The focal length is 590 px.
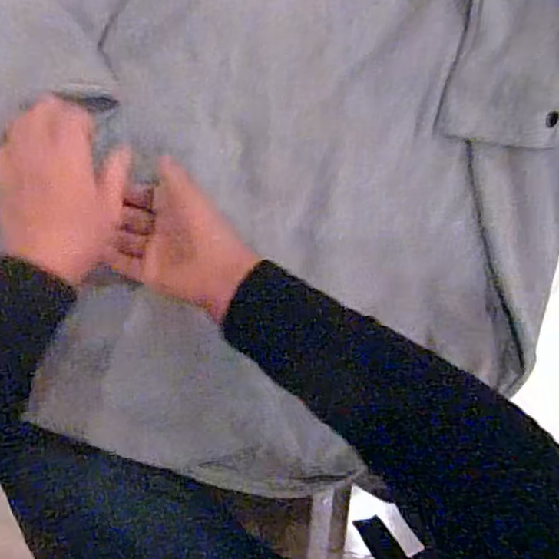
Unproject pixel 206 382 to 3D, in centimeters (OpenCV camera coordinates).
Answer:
(-6.6, 9.0, 51.1)

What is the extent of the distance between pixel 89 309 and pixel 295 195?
0.680ft

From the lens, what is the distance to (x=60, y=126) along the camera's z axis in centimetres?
40.1

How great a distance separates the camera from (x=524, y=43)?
21.06 inches

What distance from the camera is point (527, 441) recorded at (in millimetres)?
356

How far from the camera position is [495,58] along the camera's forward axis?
0.55 m

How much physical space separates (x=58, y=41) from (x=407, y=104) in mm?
305

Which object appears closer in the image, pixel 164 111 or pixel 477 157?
pixel 164 111

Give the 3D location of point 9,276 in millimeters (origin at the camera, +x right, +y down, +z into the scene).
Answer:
(-173, -2, 367)

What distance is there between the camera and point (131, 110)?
19.40 inches

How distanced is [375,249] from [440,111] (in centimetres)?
13.9

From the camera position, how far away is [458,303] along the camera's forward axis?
0.57m

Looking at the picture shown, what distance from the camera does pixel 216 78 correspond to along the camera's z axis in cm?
52.3

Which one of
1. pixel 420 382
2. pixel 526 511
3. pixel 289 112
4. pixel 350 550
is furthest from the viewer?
pixel 289 112

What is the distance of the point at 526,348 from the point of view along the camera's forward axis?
21.59 inches

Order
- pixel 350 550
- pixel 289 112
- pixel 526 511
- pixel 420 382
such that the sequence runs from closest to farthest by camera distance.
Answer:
pixel 526 511
pixel 420 382
pixel 350 550
pixel 289 112

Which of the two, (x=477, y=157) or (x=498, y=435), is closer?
(x=498, y=435)

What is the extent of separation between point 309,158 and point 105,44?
19.6 cm

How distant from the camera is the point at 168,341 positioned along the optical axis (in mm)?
495

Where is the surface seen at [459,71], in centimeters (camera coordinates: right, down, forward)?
(15.9, -18.4, 55.3)

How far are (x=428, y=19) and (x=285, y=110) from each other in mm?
153

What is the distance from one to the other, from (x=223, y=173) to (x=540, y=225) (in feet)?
0.97
